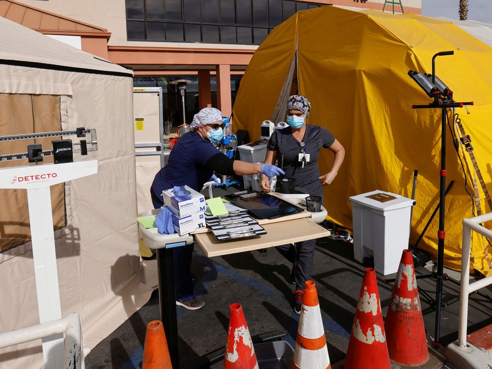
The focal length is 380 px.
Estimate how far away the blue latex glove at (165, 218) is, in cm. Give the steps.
Endpoints: (165, 206), (165, 234)
Actual size ≈ 19.7 cm
Size in pixels = 234 - 206 = 28 px
Distance = focal length · actual size / size in pixels = 380 · 19.7 / 28 = 267.4 cm
